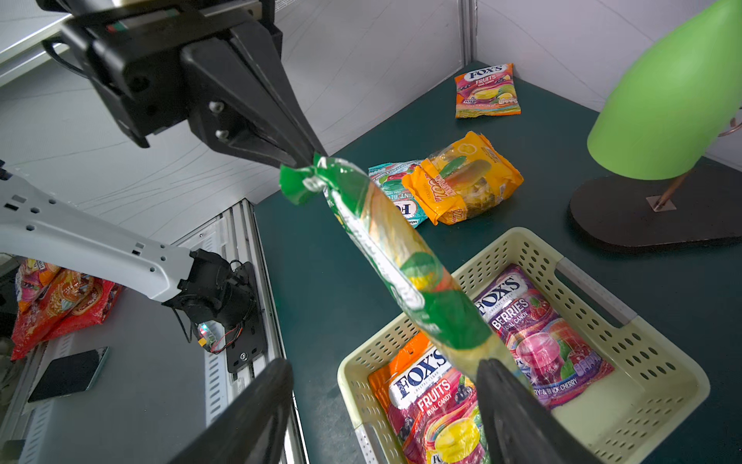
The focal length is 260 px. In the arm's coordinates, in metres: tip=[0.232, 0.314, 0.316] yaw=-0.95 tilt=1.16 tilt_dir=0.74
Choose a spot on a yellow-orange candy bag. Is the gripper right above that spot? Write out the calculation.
Yellow-orange candy bag: pixel (461, 180)
Going straight down, the gripper lands at: (441, 429)
Gap right in the picture ≈ 0.083 m
Gap up in the picture ≈ 0.328 m
Picture right, in the arm's axes = (cos(yaw), sin(yaw)) = (cos(-0.95), sin(-0.95)) = (0.582, -0.813)
Picture up, in the arm's axes = (-sin(yaw), cos(yaw)) = (0.813, 0.582)
Move = gap right · picture right + gap up · picture up = 0.083 · (0.582, -0.813) + 0.328 · (0.813, 0.582) = (0.315, 0.123) m
Goal = tip + move = (0.232, 0.314) + (0.315, 0.123) = (0.547, 0.437) m
Distance to move = √(0.315² + 0.123²) = 0.338 m
Lined up (within 0.02 m)? 0.338 ≥ 0.02, so no
